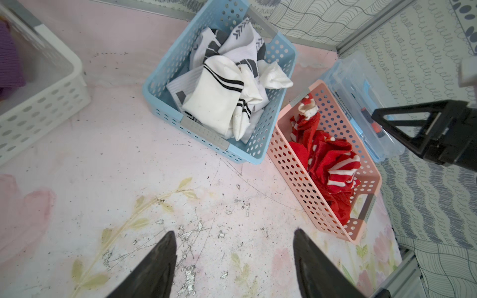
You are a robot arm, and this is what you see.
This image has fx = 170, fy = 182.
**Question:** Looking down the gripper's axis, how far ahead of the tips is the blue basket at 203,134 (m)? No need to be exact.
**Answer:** 0.16 meters.

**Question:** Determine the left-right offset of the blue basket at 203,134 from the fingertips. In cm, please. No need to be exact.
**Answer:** Left: 5 centimeters.

